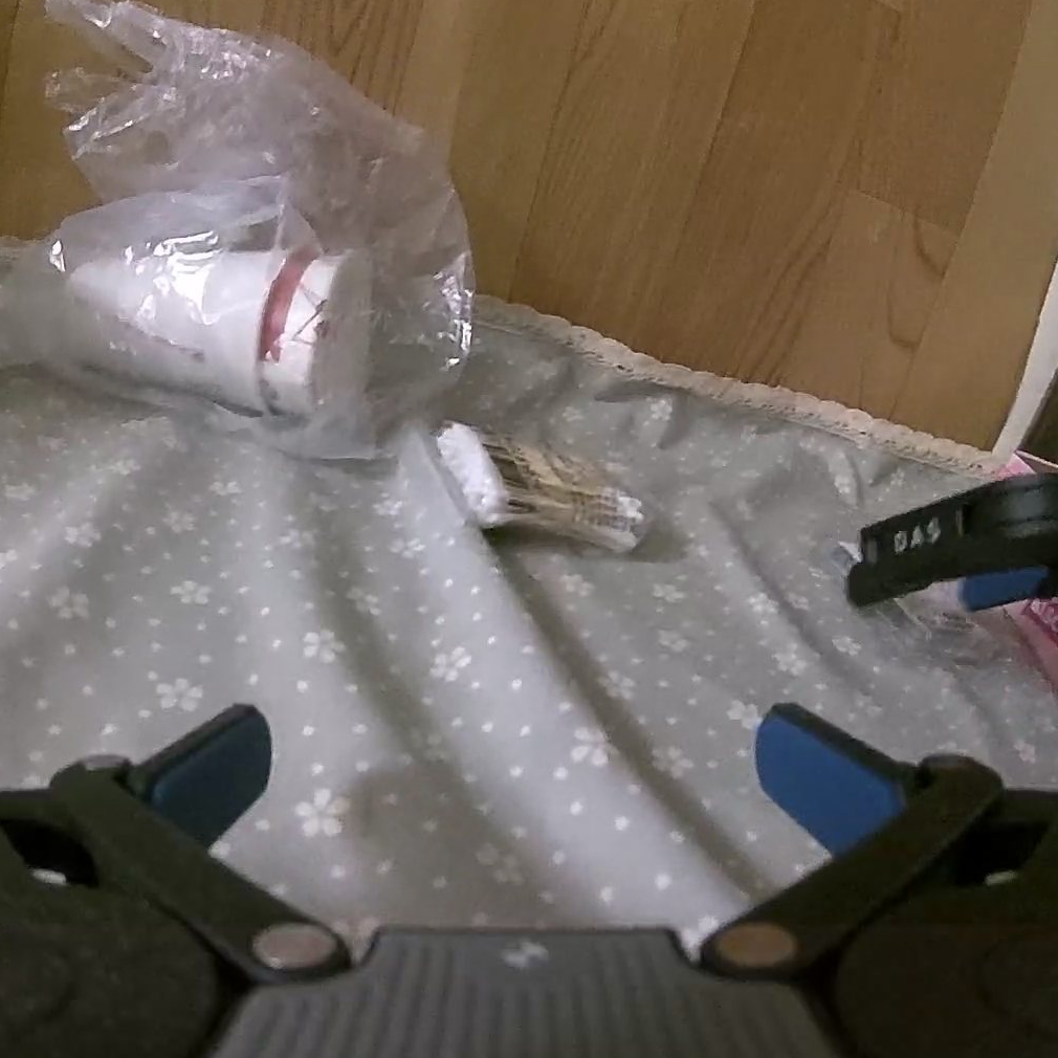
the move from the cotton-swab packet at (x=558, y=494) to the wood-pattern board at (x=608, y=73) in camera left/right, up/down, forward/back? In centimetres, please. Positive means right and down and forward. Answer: 3.1, -22.8, 7.4
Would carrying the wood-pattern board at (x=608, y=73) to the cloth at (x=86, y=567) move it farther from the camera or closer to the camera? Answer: closer
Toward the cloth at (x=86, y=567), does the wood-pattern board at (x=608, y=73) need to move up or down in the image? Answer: down
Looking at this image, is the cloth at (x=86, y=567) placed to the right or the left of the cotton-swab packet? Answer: left
